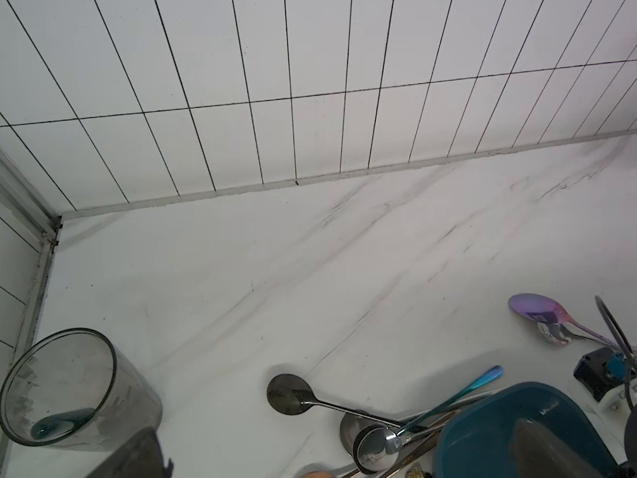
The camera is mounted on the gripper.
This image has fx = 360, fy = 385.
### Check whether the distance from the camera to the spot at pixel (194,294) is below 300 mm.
no

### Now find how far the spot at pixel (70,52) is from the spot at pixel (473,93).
about 518 mm

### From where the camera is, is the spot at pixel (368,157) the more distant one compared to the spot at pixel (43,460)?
yes

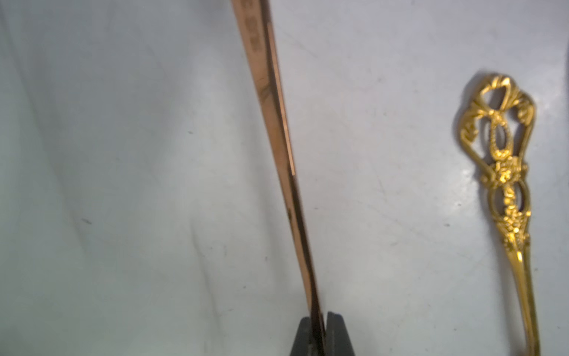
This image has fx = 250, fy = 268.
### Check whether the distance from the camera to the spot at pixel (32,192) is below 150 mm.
yes

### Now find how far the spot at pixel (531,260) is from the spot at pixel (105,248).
about 161 mm

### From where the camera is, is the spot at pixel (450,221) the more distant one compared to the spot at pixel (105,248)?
no

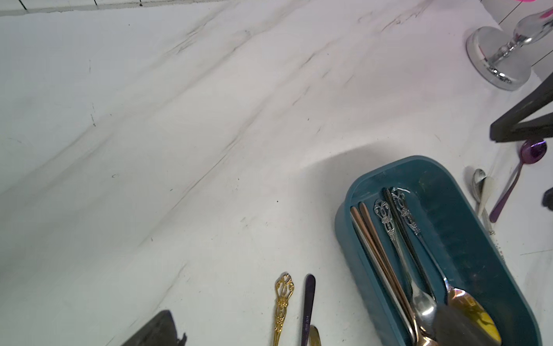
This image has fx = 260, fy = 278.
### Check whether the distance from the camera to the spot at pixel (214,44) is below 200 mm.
no

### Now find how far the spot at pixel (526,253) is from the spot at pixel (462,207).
about 193 mm

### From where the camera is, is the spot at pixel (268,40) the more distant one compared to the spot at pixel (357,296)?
yes

